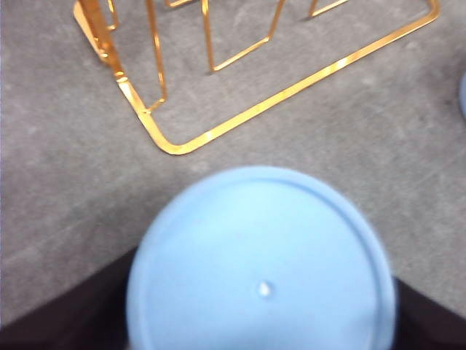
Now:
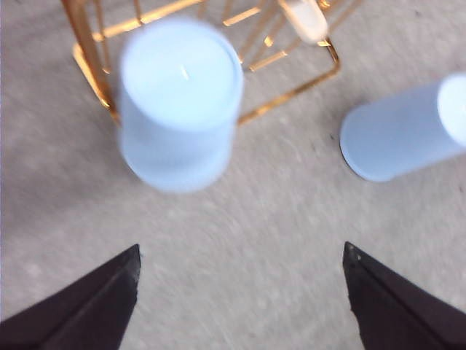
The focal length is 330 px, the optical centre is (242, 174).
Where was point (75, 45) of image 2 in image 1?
[75, 2]
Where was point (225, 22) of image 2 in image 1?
out of view
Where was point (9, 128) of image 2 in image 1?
out of view
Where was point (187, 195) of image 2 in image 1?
hidden
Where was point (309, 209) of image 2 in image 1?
[432, 212]
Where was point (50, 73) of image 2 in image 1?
[40, 35]
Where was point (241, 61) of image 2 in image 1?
[297, 9]
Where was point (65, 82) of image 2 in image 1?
[58, 44]
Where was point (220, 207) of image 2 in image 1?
hidden
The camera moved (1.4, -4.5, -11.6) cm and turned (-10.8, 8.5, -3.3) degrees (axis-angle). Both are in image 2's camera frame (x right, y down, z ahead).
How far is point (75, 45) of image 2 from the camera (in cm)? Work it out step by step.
Match in image 1: (75, 2)
Lens distortion: small
Corrected for the turn = (75, 2) rotated by (10.8, -8.5, 3.3) degrees = (-7, -125)
Disparity in y = -125 − 45 = -170 px
Pixels from centre = -125 − 174 = -299 px
Depth = (focal length × move down − pixels from centre × move ahead) / disparity = (330 × (-4.5) − (-299) × (-11.6)) / (-170) = (-1485 − 3468.4) / (-170) = -4953.4 / (-170) = 29.1 cm
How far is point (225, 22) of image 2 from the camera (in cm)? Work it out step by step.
Match in image 1: out of view, so can't triangulate
Estimated depth ≈ 32.8 cm
